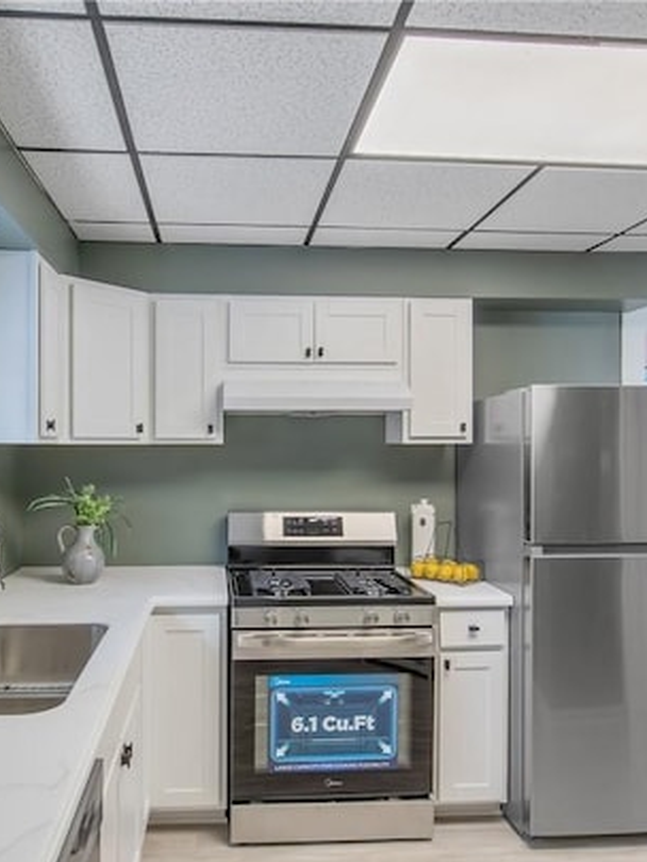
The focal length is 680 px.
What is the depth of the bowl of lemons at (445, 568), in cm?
287.1
